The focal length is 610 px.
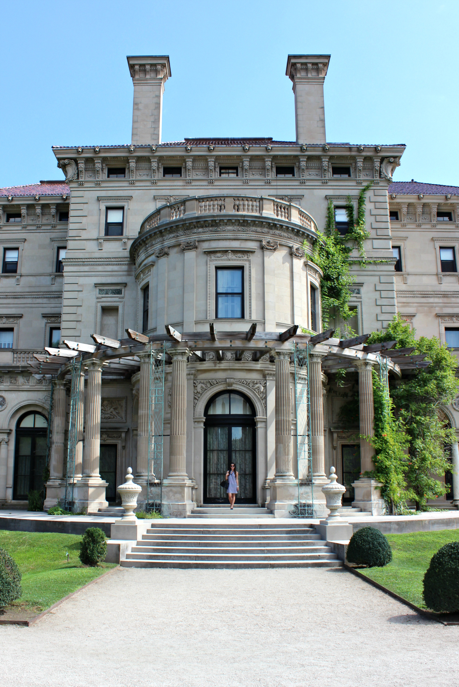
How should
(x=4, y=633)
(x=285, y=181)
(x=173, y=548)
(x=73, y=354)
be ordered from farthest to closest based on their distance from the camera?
(x=285, y=181), (x=73, y=354), (x=173, y=548), (x=4, y=633)

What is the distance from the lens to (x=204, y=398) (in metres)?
23.5

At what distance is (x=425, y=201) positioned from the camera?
112ft

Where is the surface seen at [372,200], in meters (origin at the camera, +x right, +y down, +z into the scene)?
(7.29, -7.29, 31.17)

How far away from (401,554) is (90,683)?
1102 cm

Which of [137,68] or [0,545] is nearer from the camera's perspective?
[0,545]

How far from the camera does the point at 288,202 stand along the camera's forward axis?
28094 mm

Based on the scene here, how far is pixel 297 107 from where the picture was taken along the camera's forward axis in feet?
108

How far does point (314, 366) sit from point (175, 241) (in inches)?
309

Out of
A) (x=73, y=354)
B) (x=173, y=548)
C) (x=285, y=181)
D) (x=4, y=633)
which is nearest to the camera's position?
(x=4, y=633)

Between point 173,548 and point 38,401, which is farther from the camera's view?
point 38,401

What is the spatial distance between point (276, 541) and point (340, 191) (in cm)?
2012

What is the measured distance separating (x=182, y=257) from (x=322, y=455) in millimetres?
9693

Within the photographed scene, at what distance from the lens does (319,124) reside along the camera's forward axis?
32625 mm

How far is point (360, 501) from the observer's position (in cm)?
2233

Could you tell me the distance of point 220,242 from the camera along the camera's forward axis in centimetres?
2461

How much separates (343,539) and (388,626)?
7157 millimetres

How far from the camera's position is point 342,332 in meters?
29.0

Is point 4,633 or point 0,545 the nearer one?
point 4,633

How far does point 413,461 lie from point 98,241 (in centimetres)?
1818

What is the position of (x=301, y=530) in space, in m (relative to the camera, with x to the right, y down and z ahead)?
(2.03, 5.31, 17.34)

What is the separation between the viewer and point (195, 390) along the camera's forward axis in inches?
926

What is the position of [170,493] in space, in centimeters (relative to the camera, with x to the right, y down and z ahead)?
(-195, 499, 2031)
